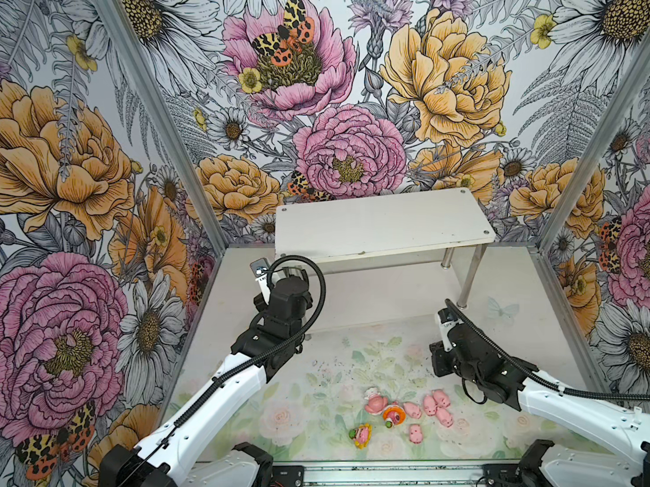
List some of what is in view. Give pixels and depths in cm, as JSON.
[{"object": "pink white hooded toy figure", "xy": [376, 404], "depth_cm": 84.0}, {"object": "pink toy on orange donut", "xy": [392, 415], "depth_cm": 81.4}, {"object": "pink toy with yellow flower", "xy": [360, 435], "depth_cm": 77.3}]
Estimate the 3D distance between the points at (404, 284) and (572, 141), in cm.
63.8
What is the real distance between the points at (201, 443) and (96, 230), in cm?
51.8
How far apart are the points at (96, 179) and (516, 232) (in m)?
1.239
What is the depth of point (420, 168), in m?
1.036
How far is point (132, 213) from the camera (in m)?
0.794
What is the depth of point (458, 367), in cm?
70.1
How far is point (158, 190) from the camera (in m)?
0.894
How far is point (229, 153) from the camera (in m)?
0.984
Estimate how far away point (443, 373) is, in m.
0.750
